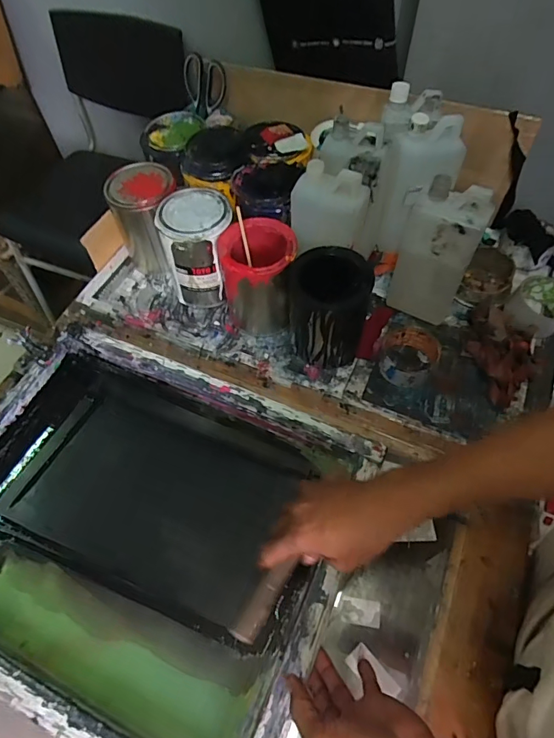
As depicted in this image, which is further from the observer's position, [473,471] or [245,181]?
[245,181]

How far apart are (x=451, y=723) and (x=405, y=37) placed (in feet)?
3.292

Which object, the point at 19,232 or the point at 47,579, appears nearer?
the point at 47,579

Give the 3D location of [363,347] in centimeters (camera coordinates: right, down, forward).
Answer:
(13.4, -3.3, 67.9)

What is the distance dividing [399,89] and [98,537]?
28.45 inches

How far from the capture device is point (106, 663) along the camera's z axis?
0.453 metres

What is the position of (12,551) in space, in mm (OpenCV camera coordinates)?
(-308, 213, 512)

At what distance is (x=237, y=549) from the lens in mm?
506

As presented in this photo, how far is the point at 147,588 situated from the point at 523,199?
1156 millimetres

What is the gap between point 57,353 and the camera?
0.619m

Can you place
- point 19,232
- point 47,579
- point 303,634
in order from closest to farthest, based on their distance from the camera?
point 303,634
point 47,579
point 19,232

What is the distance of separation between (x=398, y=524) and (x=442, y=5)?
0.779 m

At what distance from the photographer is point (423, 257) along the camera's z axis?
59.7 centimetres

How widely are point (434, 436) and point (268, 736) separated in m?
0.372

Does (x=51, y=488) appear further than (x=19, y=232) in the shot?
No

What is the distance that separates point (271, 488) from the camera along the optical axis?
53.7cm

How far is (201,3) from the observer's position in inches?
32.37

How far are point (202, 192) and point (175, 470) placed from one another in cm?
39.1

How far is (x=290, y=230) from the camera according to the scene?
593mm

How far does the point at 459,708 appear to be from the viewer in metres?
0.436

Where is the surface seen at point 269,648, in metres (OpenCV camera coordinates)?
(-0.008, 0.293, 0.461)

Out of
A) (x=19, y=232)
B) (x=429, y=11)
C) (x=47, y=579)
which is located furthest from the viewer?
(x=19, y=232)

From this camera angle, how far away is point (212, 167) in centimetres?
65.1
